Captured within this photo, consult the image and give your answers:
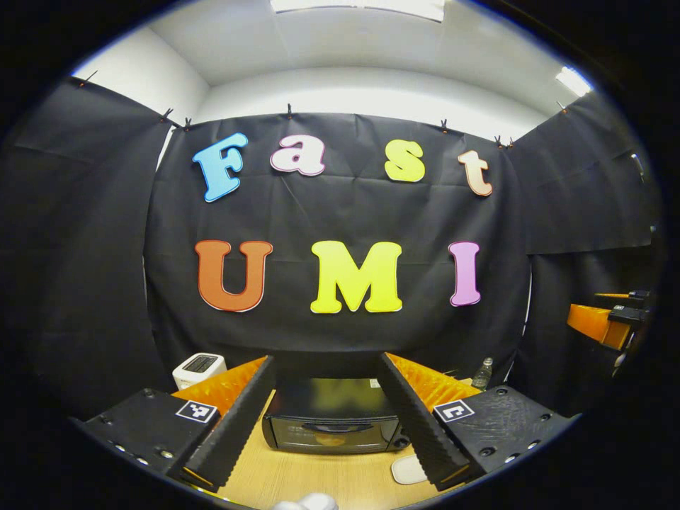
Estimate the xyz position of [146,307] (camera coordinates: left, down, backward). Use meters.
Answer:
(0.731, 0.224, -0.596)

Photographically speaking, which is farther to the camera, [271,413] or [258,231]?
[258,231]

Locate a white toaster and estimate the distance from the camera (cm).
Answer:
(199, 368), 48.1 cm

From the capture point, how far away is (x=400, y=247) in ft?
2.629

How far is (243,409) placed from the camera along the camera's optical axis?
0.073 meters

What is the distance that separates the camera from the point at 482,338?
0.779 meters

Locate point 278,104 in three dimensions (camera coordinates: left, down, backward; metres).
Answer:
(0.310, -0.895, -0.895)

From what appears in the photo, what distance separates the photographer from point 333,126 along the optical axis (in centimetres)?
84.3

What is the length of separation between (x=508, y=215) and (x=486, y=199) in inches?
5.94

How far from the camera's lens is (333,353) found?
2.358ft

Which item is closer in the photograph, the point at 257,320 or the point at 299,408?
the point at 299,408

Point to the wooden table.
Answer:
(304, 478)

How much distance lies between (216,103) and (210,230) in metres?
0.952

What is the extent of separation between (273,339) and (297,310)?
0.485 feet

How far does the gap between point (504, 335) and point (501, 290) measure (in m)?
0.250

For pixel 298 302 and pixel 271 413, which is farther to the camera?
pixel 298 302

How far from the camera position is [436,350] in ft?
2.489

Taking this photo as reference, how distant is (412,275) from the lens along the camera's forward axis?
0.789 meters

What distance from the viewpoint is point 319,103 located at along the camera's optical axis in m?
0.907
